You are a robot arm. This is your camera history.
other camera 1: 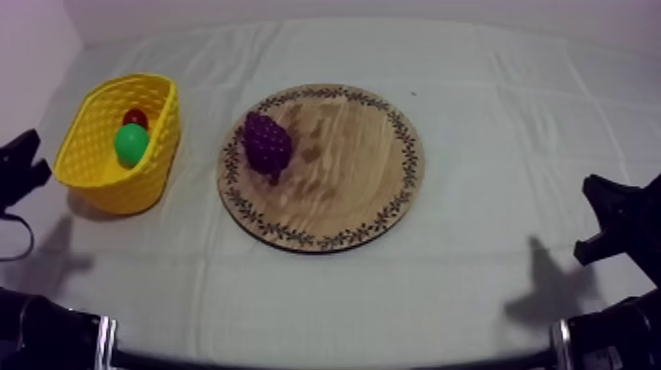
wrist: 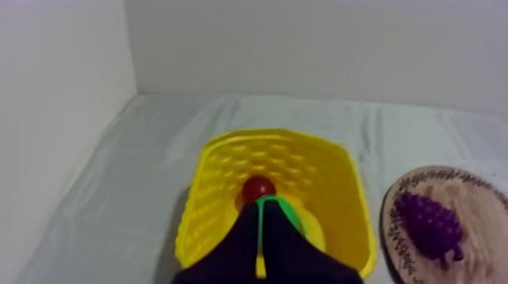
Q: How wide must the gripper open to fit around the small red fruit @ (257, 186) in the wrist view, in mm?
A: 44
